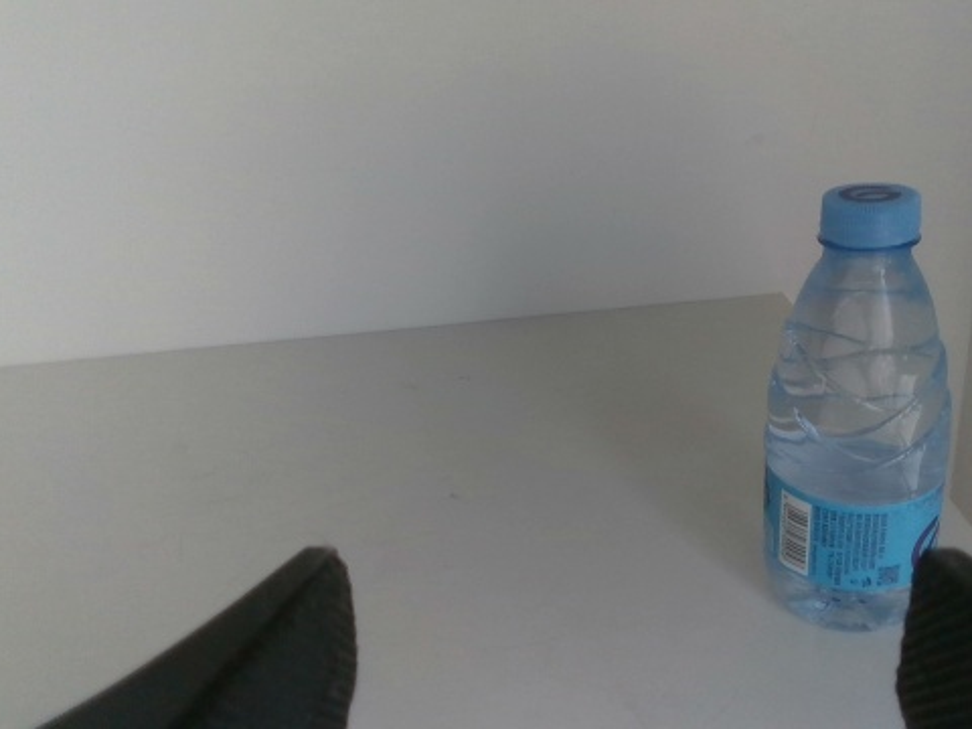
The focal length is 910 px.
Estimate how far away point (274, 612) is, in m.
0.094
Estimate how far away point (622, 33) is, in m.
0.568
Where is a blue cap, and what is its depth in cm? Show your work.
Pixel: (869, 209)
Endpoints: (821, 215), (920, 215)
Apparent span = 920 - 821 = 99 px
Real span ≈ 3.1 cm
Distance = focal length * real span / apparent span = 910 * 3.1 / 99 = 28.5 cm
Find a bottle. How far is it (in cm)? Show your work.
Pixel: (859, 401)
Endpoints: (846, 628), (872, 185)
Apparent span = sqrt((872 - 846)^2 + (628 - 185)^2) = 444 px
Real span ≈ 16.4 cm
Distance = focal length * real span / apparent span = 910 * 16.4 / 444 = 33.6 cm
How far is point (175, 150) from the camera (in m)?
0.574
